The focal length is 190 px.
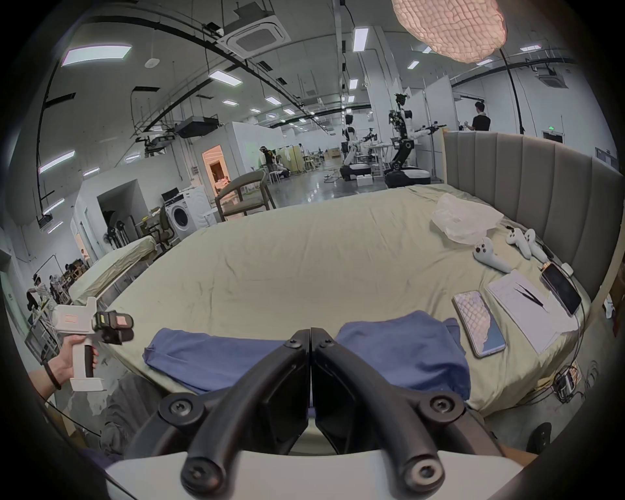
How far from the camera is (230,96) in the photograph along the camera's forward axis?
17.841ft

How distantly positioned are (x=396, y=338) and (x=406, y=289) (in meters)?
0.141

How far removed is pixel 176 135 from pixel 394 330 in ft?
30.609

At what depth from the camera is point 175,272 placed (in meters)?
0.719

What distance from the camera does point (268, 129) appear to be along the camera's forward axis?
22.474ft

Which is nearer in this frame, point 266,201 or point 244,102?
point 266,201

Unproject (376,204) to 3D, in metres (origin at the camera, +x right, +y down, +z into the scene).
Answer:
(0.318, -0.229, 0.869)

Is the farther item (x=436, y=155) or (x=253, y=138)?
(x=253, y=138)

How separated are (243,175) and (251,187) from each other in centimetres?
524.5

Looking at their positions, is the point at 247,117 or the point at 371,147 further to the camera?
the point at 247,117

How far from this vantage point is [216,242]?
93.3 centimetres

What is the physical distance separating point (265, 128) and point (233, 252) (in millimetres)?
8331

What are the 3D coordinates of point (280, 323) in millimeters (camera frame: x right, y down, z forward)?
(-69, 157, 374)

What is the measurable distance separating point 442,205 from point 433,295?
1.239 ft

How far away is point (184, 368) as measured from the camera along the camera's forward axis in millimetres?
276

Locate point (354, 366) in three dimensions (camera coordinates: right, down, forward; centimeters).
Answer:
(1.8, 4.9, 6.7)

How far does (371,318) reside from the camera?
1.105 ft

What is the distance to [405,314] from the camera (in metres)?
0.321

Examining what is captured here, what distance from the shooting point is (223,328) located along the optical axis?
0.383m

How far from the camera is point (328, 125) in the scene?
21.609 ft

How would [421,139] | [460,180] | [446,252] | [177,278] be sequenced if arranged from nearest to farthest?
1. [446,252]
2. [177,278]
3. [460,180]
4. [421,139]

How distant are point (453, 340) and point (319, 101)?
353.48 inches

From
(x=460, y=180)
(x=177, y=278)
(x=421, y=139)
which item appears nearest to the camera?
(x=177, y=278)
